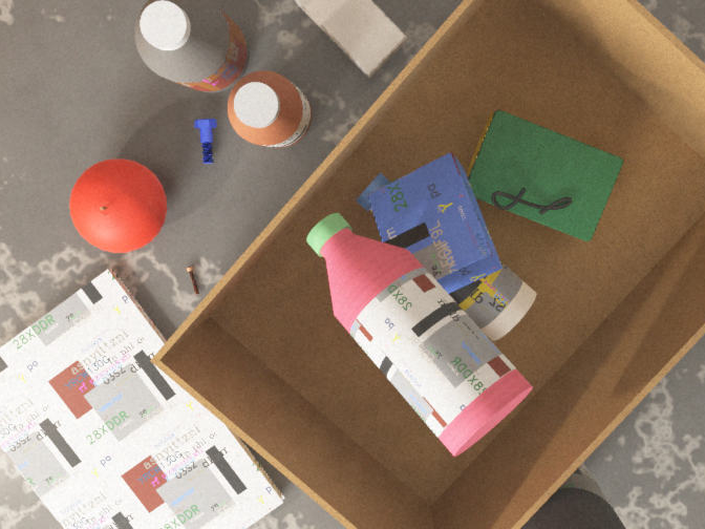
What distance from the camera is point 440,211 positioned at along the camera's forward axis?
646 millimetres

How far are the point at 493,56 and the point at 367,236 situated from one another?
18.0cm

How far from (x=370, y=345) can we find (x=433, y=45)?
195 millimetres

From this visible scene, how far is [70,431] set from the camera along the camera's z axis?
2.517 feet

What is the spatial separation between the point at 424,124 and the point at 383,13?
0.311 feet

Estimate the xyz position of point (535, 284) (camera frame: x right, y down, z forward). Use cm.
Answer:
(15.3, 1.7, 74.6)

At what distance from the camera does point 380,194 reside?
0.675m

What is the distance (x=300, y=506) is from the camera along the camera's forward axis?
0.779 meters

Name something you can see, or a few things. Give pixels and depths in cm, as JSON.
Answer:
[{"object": "bottle", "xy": [192, 44], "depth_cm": 60.5}, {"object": "book", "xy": [112, 423], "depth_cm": 76.5}, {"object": "bolt", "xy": [206, 136], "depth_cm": 73.3}]

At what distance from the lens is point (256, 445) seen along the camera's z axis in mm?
598

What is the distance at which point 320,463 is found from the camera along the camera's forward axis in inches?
25.85

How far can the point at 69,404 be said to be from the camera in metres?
0.764

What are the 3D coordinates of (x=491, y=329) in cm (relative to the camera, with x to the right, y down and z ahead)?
(11.0, 5.1, 70.6)

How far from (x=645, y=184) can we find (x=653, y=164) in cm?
1.7

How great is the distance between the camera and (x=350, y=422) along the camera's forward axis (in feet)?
2.511
